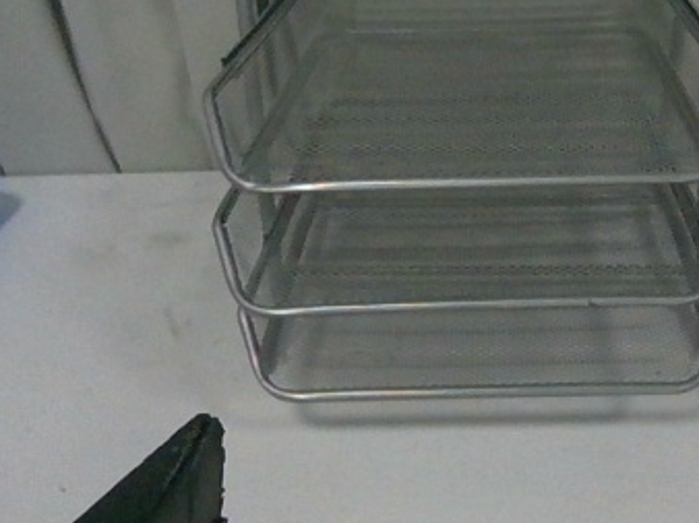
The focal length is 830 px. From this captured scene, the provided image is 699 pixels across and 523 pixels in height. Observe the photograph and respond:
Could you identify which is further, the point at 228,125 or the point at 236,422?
the point at 236,422

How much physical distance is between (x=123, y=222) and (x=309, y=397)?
0.32 metres

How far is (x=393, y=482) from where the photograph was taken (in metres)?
0.44

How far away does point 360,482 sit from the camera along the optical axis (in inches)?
17.34

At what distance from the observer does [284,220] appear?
51.0 cm

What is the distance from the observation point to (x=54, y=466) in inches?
18.87

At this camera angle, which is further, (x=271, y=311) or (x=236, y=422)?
(x=236, y=422)

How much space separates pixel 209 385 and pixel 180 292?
0.11 m

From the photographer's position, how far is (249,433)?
48.2 centimetres

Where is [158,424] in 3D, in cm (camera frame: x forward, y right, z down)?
(49.7, -10.9, 9.4)

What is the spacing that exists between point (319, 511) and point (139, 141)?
42.5 cm

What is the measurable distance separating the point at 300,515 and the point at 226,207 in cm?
16.0

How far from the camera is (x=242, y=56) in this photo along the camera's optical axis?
0.43m

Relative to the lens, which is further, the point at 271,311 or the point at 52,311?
the point at 52,311

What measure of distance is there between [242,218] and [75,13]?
11.80 inches

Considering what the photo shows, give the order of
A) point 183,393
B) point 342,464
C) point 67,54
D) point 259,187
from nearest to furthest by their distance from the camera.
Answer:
point 259,187
point 342,464
point 183,393
point 67,54

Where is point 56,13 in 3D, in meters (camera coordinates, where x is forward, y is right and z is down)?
(0.681, -0.230, -0.198)

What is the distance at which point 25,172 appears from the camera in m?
0.78

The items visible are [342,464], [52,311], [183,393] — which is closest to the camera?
[342,464]

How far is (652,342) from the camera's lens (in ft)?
1.66

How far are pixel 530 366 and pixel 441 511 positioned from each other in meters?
0.12

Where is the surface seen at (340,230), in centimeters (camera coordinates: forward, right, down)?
(64.8, -0.6, -2.4)

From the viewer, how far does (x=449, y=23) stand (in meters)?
0.65
